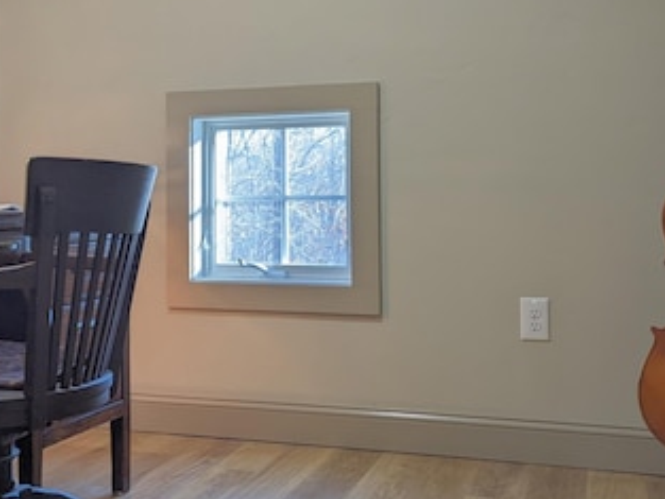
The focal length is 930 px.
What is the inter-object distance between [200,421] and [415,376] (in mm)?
721

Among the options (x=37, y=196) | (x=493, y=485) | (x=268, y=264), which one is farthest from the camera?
(x=268, y=264)

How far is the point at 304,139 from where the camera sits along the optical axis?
3079mm

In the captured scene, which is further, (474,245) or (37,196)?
(474,245)

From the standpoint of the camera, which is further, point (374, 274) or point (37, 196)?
point (374, 274)

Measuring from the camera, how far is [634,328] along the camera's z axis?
2.75 meters

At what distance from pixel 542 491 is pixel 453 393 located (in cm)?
42

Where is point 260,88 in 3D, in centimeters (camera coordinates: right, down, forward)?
(-24, -53, 298)

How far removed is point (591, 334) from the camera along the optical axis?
2787 millimetres

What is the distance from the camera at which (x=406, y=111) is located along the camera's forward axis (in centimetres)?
288

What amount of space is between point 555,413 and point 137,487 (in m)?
1.21

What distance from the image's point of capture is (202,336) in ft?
10.1

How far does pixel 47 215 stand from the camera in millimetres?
1612

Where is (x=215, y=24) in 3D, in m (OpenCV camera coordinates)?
(-0.39, -0.75, 3.03)

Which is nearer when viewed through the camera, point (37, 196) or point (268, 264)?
point (37, 196)

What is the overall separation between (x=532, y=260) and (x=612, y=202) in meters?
0.28

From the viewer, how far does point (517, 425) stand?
284 centimetres

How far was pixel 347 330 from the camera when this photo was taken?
9.70 feet

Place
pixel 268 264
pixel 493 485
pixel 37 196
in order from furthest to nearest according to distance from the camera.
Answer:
pixel 268 264, pixel 493 485, pixel 37 196

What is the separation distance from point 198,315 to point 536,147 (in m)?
1.20

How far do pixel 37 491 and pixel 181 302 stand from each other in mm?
1256

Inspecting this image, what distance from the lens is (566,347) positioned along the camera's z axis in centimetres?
281

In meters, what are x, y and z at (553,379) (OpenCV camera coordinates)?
(0.63, 0.37, 2.82)
